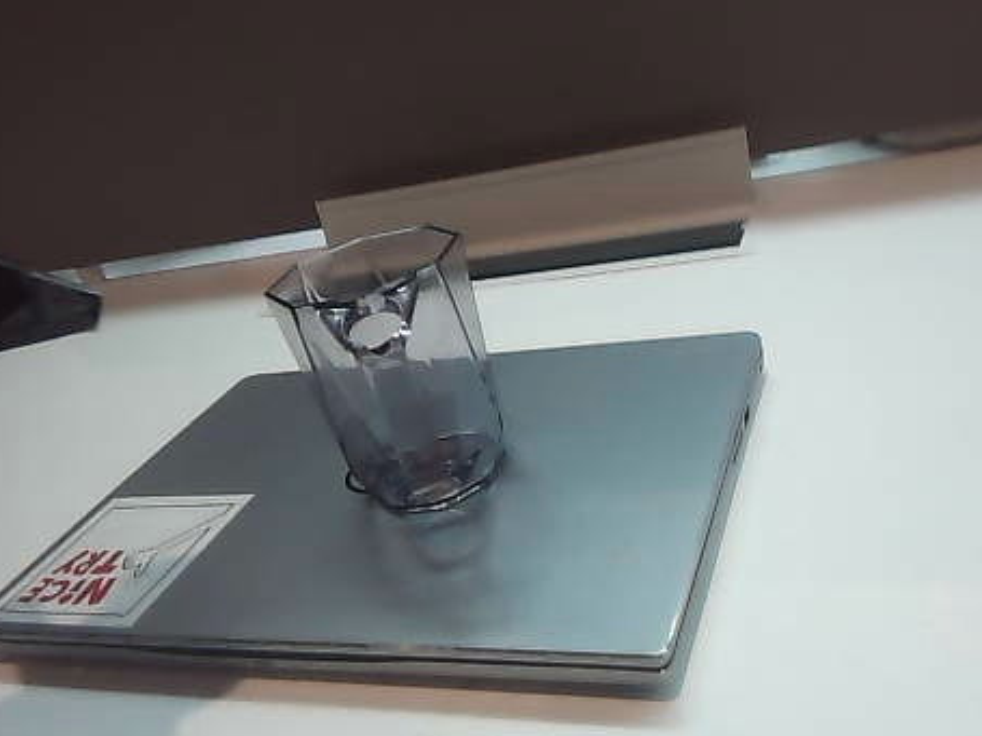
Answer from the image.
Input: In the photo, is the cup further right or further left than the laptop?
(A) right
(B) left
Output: B
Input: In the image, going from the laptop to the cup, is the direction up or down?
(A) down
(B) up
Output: B
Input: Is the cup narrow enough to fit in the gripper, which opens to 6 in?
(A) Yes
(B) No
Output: A
